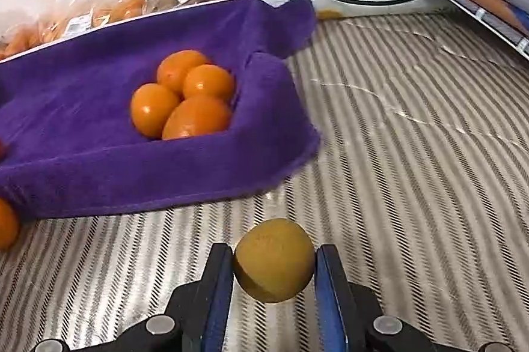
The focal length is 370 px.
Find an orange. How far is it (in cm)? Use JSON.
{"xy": [151, 106], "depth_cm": 21.5}
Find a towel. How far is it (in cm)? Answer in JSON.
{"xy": [57, 103], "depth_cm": 29.7}
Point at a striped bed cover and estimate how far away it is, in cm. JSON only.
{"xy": [464, 193], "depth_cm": 16.6}
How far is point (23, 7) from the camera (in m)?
0.457
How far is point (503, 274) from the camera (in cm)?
13.1
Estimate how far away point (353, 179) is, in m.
0.186
